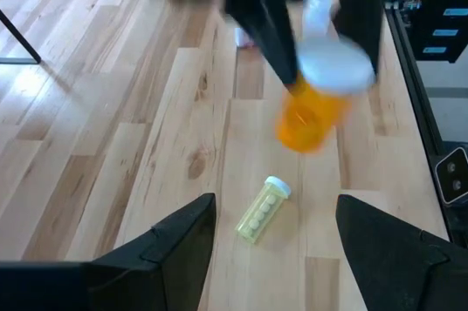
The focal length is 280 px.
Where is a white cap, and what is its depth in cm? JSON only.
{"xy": [334, 61], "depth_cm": 15.5}
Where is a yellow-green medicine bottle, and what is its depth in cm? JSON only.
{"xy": [274, 194], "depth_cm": 29.0}
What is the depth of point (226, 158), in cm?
31.5
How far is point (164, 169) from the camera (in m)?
0.312
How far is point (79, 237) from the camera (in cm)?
27.6
